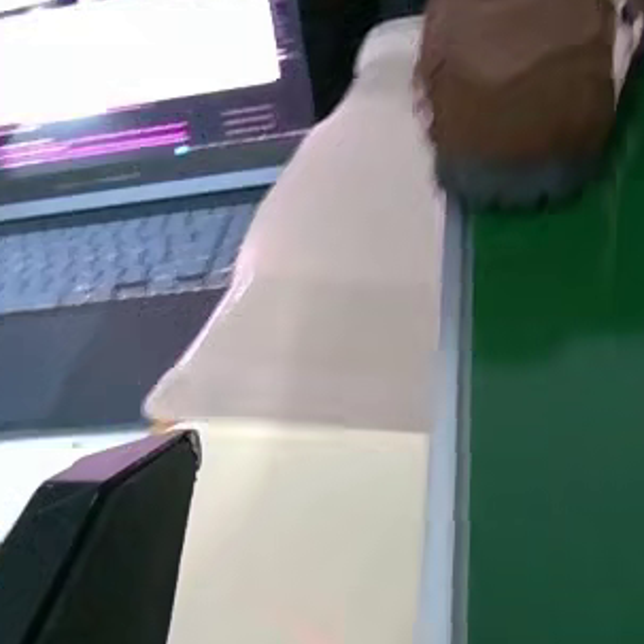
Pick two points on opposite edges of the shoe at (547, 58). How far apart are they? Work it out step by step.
Real size: about 6.3 cm
Edge pixels: (419, 58), (638, 58)
Size in the image = 638 - 419 = 219 px
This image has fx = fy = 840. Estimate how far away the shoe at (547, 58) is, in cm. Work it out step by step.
Distance from the camera = focal length * real size / size in the image = 840 * 6.3 / 219 = 24.2 cm
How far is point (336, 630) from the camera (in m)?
0.24
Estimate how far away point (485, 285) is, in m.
0.22
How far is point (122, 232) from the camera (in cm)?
57.9
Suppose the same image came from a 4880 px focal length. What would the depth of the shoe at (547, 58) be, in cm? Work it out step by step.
Distance from the camera = focal length * real size / size in the image = 4880 * 6.3 / 219 = 140.4 cm
